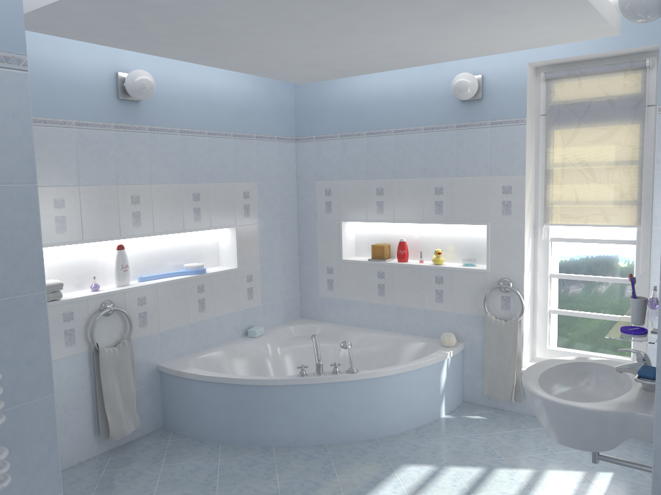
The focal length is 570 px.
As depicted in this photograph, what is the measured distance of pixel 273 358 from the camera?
4.44m

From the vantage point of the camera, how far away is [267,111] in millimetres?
4655

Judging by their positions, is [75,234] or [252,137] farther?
[252,137]

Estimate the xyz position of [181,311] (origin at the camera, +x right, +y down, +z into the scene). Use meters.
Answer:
(-1.05, 0.45, 4.03)

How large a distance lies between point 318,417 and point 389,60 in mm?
2284

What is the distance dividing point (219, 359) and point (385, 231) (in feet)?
5.51

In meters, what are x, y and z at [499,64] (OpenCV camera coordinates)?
(1.14, -1.23, 3.86)

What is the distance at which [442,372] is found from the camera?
3.97 m

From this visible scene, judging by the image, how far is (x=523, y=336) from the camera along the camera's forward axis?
397cm

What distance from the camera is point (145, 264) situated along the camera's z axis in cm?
400

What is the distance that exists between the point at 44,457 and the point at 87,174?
2.02 meters

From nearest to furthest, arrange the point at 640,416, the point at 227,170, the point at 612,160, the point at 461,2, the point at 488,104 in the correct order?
1. the point at 640,416
2. the point at 461,2
3. the point at 612,160
4. the point at 488,104
5. the point at 227,170

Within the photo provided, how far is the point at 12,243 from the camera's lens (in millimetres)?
1697

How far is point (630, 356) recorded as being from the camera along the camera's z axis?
3764 mm

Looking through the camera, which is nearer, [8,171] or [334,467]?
[8,171]

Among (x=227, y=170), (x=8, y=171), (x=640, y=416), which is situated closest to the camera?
(x=8, y=171)

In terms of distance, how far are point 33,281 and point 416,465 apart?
2416 millimetres

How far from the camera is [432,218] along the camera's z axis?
4.27 m

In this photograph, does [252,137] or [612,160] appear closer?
[612,160]

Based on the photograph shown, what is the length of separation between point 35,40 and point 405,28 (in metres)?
2.01

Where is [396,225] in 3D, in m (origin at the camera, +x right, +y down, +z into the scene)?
(0.54, -0.18, 4.68)

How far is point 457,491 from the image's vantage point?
3042 mm

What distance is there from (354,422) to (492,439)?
89cm
